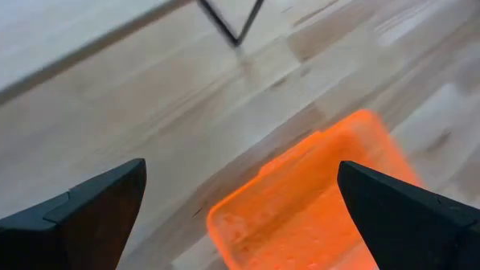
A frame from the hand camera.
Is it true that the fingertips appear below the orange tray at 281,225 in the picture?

No.

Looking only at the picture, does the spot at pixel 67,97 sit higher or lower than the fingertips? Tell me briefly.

The spot at pixel 67,97 is higher in the picture.

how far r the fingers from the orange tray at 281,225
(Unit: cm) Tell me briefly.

19.0 cm.

